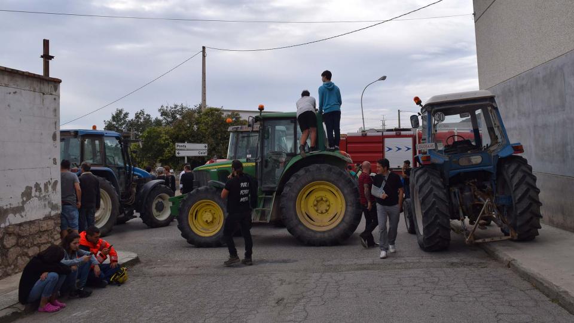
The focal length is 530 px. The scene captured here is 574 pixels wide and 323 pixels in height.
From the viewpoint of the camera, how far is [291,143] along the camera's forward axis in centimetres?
1099

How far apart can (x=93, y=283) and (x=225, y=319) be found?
2888 mm

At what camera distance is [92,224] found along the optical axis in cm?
1098

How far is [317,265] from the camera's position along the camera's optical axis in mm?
8406

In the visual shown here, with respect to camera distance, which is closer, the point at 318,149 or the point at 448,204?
the point at 448,204

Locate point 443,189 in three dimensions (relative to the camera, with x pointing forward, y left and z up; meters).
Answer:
(8.73, -2.58, -0.47)

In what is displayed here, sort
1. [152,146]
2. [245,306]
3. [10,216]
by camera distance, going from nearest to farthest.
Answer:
[245,306]
[10,216]
[152,146]

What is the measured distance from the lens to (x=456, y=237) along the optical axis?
1044 cm

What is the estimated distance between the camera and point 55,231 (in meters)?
8.92

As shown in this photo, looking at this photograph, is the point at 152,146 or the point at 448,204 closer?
the point at 448,204

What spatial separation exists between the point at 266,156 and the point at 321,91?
1.75 meters

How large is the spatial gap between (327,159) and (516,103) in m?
4.80

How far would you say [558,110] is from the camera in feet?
32.4

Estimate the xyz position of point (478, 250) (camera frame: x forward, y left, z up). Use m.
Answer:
(8.88, -3.22, -1.50)

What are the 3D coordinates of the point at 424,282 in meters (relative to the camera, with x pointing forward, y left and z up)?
(6.84, -1.78, -1.56)

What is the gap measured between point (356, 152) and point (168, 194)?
1106 centimetres

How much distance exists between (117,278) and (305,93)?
5162 mm

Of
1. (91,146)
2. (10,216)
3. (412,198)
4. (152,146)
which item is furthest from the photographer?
(152,146)

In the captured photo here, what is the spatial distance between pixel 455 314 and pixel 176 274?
14.8ft

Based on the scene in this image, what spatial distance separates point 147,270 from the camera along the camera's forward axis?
341 inches

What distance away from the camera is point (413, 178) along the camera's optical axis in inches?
377

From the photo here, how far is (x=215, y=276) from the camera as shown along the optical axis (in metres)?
8.02

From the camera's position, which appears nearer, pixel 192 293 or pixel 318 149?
pixel 192 293
